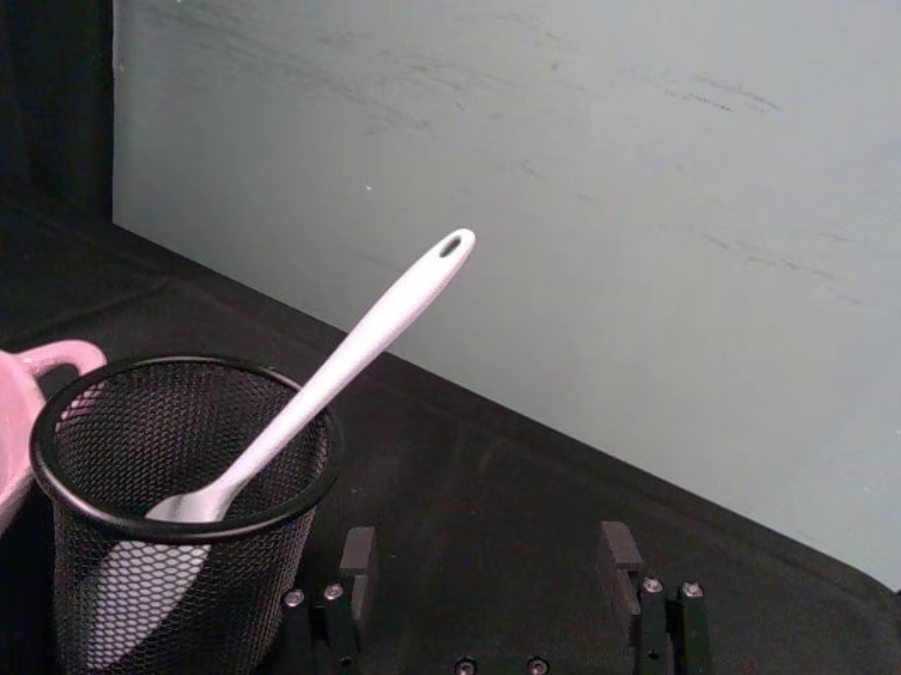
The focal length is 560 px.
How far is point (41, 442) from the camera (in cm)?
14.9
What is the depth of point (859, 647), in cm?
34.1
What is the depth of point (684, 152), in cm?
60.4
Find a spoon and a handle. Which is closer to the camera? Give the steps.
Spoon: at (127, 568), depth ~ 14.9 cm
Handle: at (414, 291), depth ~ 19.7 cm
Depths: 14.9 < 19.7
Closer to the camera: spoon
